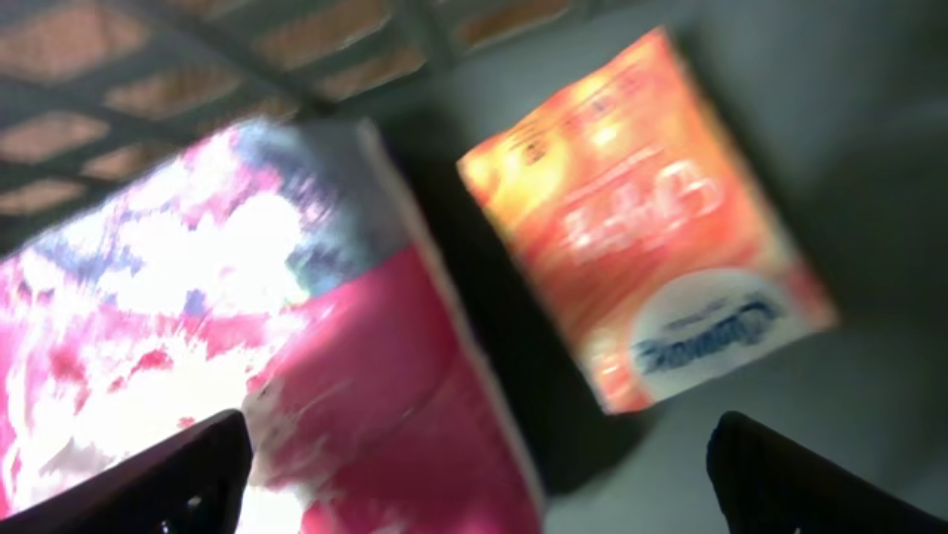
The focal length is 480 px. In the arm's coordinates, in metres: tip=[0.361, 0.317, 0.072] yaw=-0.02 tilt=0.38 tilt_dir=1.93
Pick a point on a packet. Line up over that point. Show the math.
Packet: pixel (613, 190)
Spot straight below the gripper: (500, 360)
Error right in the picture ≈ 0.027 m
Error up in the picture ≈ 0.050 m
Picture right, in the arm's axes = (cos(yaw), sin(yaw)) = (cos(-0.02), sin(-0.02)) = (1.000, -0.020)
Picture up, in the arm's axes = (-sin(yaw), cos(yaw)) = (0.020, 1.000)
Move = error right × picture right + error up × picture up = 0.027 × (1.000, -0.020) + 0.050 × (0.020, 1.000) = (0.028, 0.049) m
New position = tip + move = (0.361, 0.317) + (0.028, 0.049) = (0.389, 0.366) m
Length of the move = √(0.028² + 0.049²) = 0.056 m
Lined up already (within 0.02 m)? 0.056 ≥ 0.02, so no
